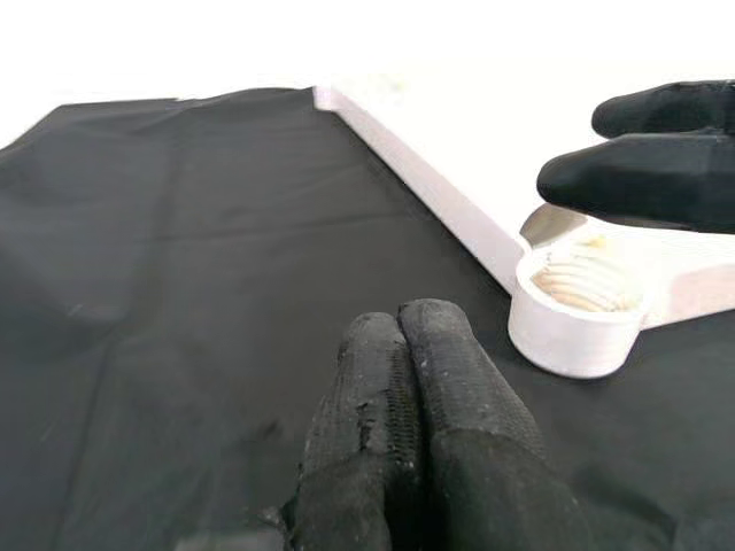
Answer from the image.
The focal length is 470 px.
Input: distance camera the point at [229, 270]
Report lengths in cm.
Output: 27.8
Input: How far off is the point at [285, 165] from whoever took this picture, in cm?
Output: 40.5
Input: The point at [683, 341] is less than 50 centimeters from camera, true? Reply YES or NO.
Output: YES
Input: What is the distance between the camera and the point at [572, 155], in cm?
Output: 14.1
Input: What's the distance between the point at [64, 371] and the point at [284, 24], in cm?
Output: 51.4
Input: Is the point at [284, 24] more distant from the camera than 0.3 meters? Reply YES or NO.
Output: YES
